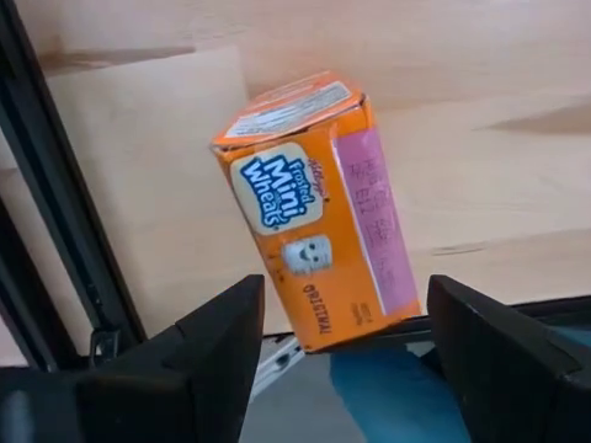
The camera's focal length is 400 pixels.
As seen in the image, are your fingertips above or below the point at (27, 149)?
below

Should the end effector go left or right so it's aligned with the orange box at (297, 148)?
left

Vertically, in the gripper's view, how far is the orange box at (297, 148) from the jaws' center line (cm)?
3.9 up

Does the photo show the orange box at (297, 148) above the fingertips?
yes

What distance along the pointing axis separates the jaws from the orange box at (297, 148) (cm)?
0.7

